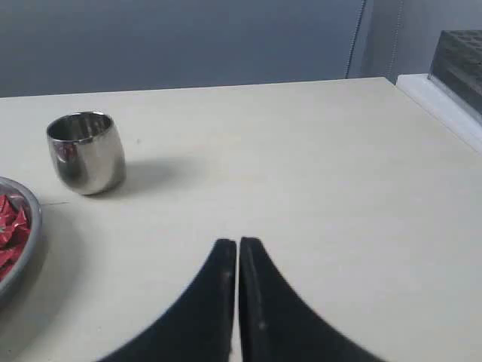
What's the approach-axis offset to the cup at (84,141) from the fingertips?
About 25.6 cm.
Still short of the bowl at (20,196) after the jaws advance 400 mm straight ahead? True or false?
False.
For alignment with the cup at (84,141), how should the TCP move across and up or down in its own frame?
Left: 15.1 cm and down: 3.6 cm.
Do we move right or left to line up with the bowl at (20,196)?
Left.
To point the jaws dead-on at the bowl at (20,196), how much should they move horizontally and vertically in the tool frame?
Left: 21.2 cm and down: 8.5 cm.
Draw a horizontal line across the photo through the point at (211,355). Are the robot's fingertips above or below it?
Above.
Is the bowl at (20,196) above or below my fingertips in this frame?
Above.
